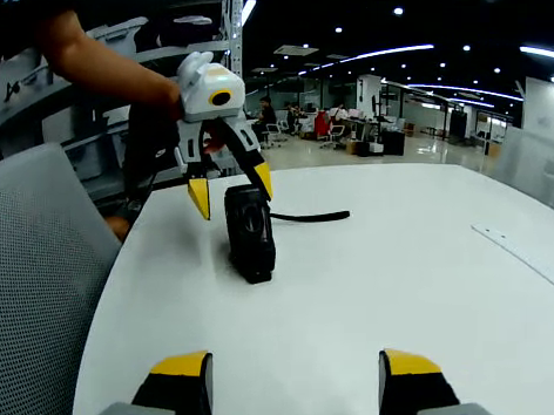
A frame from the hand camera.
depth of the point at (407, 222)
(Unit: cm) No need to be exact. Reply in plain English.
37cm, roughly.
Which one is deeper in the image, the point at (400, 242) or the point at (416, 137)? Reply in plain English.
The point at (416, 137) is further.
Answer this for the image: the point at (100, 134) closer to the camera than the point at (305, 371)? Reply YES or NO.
NO
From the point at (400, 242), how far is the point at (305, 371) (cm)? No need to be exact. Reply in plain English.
Roughly 23cm in a straight line.
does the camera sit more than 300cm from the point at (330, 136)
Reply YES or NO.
YES
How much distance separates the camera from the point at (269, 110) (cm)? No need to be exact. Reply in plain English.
Maybe 545cm.
